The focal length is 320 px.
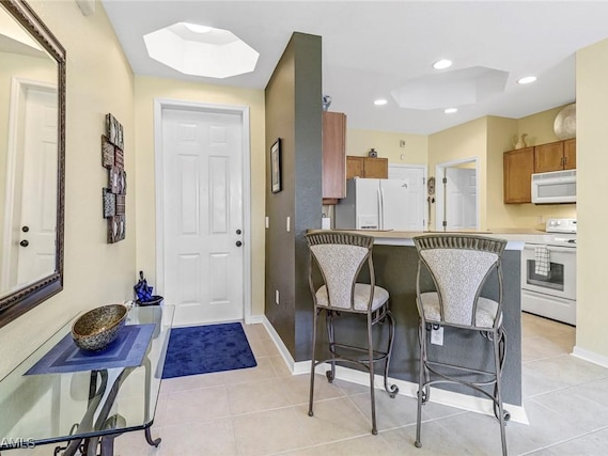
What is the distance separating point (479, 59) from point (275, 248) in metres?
2.48

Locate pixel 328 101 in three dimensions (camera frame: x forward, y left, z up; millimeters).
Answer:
(3349, -255, 1315)

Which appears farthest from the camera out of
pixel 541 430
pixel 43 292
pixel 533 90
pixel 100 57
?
pixel 533 90

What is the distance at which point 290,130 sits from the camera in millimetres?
2496

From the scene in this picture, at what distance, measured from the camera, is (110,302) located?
224 cm

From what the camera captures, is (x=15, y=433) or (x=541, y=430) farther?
(x=541, y=430)

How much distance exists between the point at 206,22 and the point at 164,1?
31cm

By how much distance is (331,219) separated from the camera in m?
4.56

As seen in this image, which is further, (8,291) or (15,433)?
(8,291)

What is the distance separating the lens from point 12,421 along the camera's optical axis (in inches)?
33.2

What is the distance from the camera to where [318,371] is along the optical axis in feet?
7.80

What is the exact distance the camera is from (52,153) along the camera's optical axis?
1.35 m

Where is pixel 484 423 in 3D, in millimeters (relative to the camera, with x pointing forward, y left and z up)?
(1794, -1008, -1093)

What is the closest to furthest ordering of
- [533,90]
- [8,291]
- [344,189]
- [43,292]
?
[8,291] < [43,292] < [344,189] < [533,90]

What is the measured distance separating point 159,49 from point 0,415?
2856mm

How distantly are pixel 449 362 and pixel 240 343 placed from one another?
178 cm

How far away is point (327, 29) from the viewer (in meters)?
2.32

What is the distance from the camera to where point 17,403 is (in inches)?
35.5

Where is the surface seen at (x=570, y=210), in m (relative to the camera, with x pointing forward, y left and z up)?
(4.10, -3.39, 0.22)

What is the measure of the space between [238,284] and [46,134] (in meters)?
2.53

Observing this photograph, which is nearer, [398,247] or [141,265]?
[398,247]

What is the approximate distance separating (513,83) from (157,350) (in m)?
4.02

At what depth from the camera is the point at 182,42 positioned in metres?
2.98
